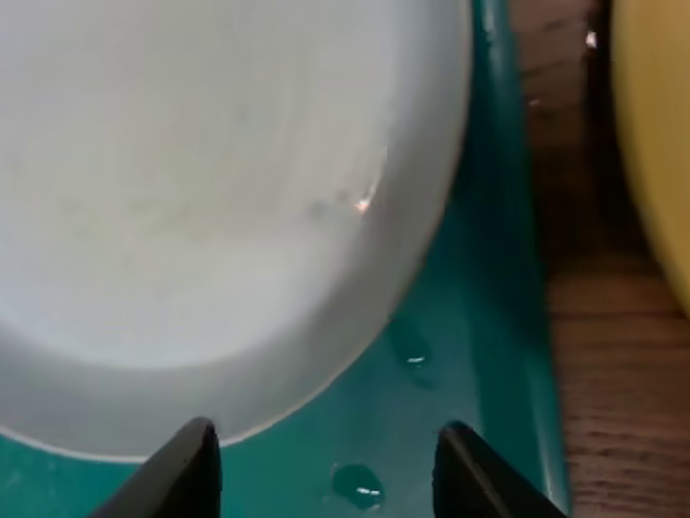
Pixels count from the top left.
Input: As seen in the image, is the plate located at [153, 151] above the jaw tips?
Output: yes
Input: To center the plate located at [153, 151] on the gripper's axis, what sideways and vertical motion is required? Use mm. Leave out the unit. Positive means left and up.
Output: 42, 31
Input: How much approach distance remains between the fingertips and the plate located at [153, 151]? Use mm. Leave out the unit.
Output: 66
